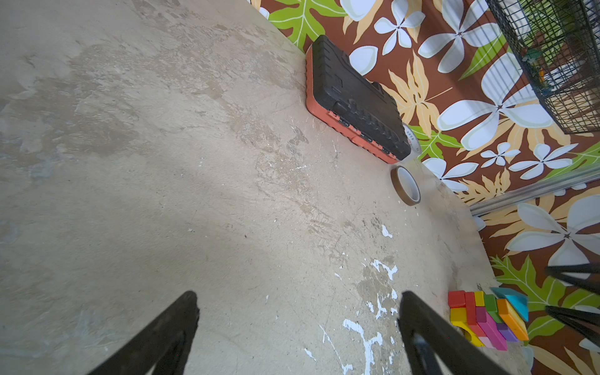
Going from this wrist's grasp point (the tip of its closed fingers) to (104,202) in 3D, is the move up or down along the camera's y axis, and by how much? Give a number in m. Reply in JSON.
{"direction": "up", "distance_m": 0.038}

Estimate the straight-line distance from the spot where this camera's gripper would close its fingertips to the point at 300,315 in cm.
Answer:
15.1

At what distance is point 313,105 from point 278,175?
0.164 m

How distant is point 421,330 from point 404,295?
0.016 meters

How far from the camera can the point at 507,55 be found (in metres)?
0.466

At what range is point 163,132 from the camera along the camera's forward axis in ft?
0.707

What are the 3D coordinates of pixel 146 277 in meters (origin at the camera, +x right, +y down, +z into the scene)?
(-0.117, 0.066, 0.162)

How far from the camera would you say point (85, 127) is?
0.581ft

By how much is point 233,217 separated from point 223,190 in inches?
1.21

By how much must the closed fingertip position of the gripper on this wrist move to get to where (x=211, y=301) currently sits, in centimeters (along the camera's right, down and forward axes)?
(-7.4, 4.3, 8.7)

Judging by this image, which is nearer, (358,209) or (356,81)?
(358,209)

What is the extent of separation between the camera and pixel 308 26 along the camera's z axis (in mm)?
483

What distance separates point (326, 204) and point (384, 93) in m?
0.373

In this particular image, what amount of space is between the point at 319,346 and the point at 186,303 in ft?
0.624

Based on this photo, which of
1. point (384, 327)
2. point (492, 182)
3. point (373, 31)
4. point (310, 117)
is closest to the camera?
point (384, 327)

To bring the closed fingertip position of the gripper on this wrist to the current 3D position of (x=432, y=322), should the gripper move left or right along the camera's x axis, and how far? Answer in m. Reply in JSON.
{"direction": "right", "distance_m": 0.048}

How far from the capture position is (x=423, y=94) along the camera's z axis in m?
0.555

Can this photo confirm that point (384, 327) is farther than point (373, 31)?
No

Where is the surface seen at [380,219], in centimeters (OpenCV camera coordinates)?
(15.2, 6.0, 39.1)

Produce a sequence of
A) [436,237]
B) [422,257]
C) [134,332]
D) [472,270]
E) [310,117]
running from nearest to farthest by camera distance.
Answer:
[134,332], [310,117], [422,257], [436,237], [472,270]

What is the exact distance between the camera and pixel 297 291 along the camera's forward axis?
0.232 m

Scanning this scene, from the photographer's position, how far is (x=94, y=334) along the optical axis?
135 millimetres

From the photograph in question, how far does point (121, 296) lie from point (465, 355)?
0.649ft

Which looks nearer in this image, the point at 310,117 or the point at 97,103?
the point at 97,103

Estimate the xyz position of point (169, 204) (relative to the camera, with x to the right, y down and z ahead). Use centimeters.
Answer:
(-11.8, 1.6, 19.2)

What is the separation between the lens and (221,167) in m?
0.238

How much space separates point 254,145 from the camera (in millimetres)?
281
